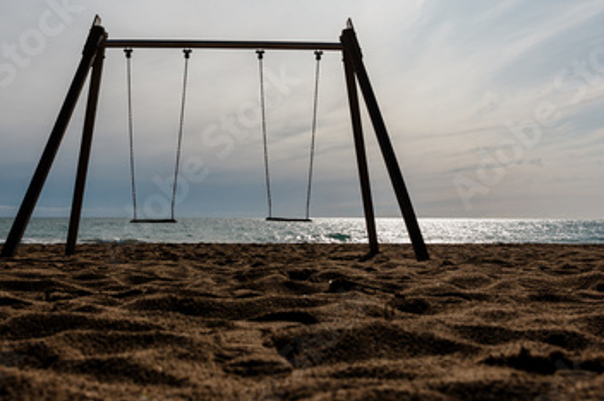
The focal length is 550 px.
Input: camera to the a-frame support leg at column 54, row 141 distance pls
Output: approximately 4.73 m
